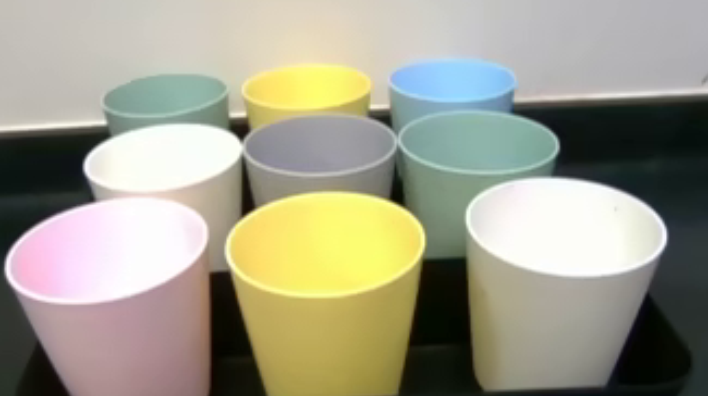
Question: A laser rangefinder at the camera fires one pulse that strikes both the white cup at (565, 236) and the blue cup at (430, 79). Does the reflection off the white cup at (565, 236) come back earlier?
A) no
B) yes
Answer: B

Question: Would moving the blue cup at (430, 79) rightward in the camera view bring it horizontally closer to the white cup at (565, 236)?
A) yes
B) no
Answer: A

Question: Reading the picture as a north-up map, is the white cup at (565, 236) further south than the blue cup at (430, 79)?
A) yes
B) no
Answer: A

Question: Would a robot be mistaken if it reported that the blue cup at (430, 79) appears left of the white cup at (565, 236) in the camera image?
A) no
B) yes
Answer: A

Question: A card covers exactly one half of the image, left or right. Which half must it be if the green cup at (473, 151) is hidden?
A) right
B) left
Answer: A

